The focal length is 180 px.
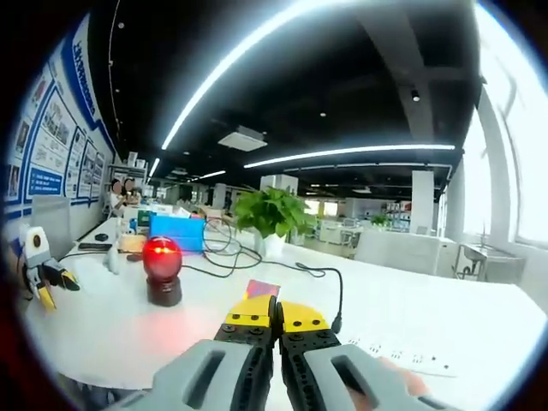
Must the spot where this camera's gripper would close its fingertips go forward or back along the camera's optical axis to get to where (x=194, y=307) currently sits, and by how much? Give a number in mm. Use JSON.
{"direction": "forward", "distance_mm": 172}

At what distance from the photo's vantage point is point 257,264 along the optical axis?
0.667 metres

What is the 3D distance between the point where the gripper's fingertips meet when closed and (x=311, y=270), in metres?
0.558

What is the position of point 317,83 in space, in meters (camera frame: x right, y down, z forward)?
(0.460, -1.826, 2.091)

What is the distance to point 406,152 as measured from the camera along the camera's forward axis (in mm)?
3509

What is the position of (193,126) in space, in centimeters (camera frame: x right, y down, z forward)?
(-209.8, -197.3, 348.4)

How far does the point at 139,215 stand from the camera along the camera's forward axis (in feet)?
2.048

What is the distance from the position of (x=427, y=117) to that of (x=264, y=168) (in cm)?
440.8

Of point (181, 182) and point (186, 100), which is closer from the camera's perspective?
point (186, 100)

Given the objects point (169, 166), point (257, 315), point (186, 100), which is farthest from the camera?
point (169, 166)

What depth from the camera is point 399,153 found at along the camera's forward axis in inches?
143.69

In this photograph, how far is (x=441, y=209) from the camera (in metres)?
4.050

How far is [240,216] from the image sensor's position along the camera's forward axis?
0.736 m

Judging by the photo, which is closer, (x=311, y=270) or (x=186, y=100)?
(x=311, y=270)

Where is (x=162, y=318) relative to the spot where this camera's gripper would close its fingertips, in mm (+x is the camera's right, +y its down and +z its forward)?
(-232, 137, 100)

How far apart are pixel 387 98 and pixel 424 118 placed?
0.803m

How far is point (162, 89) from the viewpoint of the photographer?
6.730 feet

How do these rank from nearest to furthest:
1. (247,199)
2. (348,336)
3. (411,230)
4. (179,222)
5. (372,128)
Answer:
1. (348,336)
2. (179,222)
3. (247,199)
4. (372,128)
5. (411,230)

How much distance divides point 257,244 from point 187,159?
557.8cm

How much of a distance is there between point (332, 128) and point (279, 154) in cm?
188.1

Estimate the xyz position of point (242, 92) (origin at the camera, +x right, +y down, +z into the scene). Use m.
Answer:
(-0.681, -1.937, 2.423)

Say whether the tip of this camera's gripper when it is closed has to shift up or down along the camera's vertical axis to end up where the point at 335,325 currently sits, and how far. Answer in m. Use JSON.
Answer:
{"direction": "down", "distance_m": 0.148}

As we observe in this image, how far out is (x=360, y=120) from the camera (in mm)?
2773

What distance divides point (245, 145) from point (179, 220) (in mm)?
3992

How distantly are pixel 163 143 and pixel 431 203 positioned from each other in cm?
781.5

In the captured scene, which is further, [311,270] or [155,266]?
[311,270]

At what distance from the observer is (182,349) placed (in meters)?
0.174
